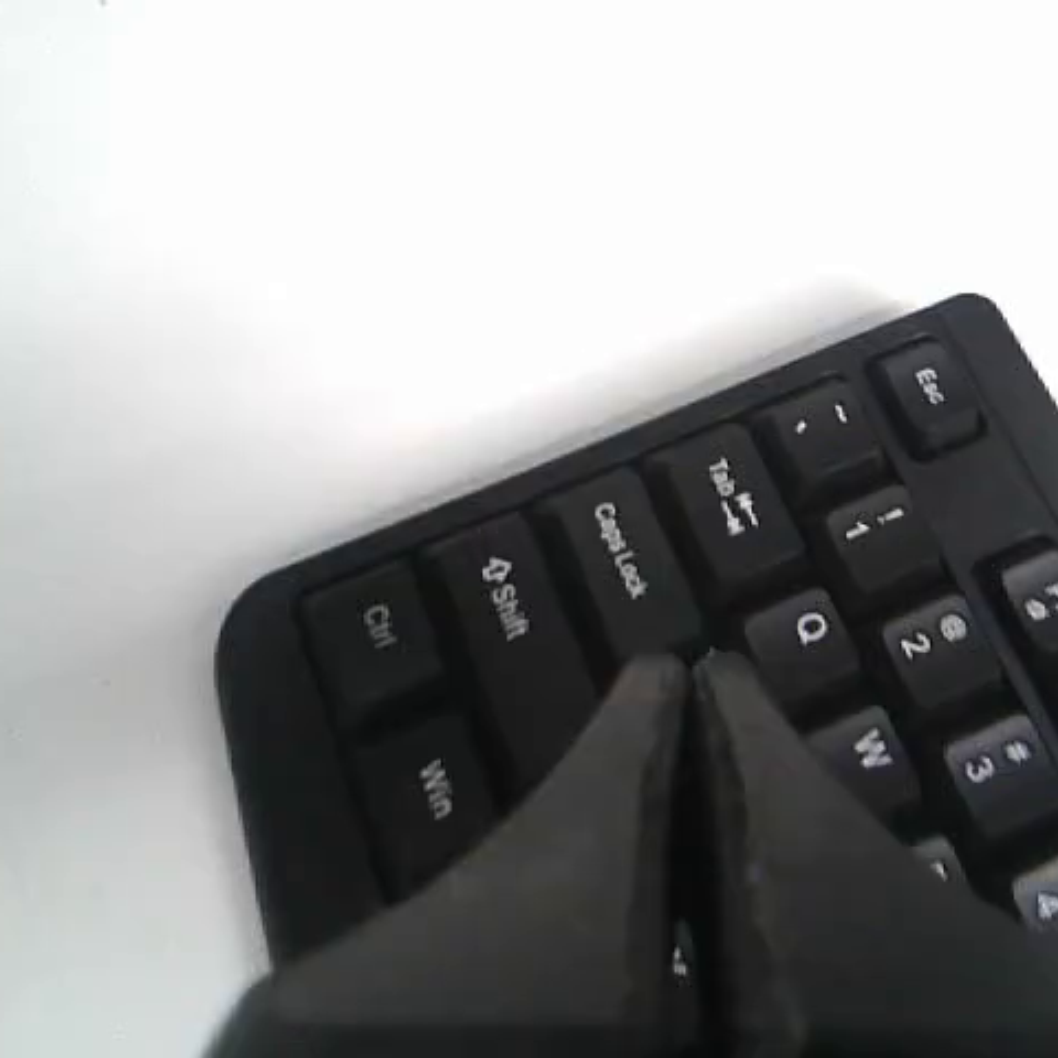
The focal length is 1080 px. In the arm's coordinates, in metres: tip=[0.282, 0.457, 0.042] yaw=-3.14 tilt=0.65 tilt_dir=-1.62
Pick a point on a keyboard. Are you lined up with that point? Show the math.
Keyboard: pixel (882, 519)
Where the gripper would land if lowered straight down: (660, 793)
Offset right in the image ≈ 0.032 m
Offset up in the image ≈ 0.041 m
Image right, in the arm's axes = (cos(yaw), sin(yaw)) = (cos(-3.14), sin(-3.14)) = (-1.000, -0.002)
Image up, in the arm's axes = (-sin(yaw), cos(yaw)) = (0.002, -1.000)
Move = offset right × image right + offset up × image up = 0.032 × (-1.000, -0.002) + 0.041 × (0.002, -1.000) = (-0.032, -0.041) m
New position = tip + move = (0.282, 0.457) + (-0.032, -0.041) = (0.250, 0.416) m
Length of the move = √((-0.032)² + (-0.041)²) = 0.052 m
Lined up (within 0.02 m)? 0.052 ≥ 0.02, so no
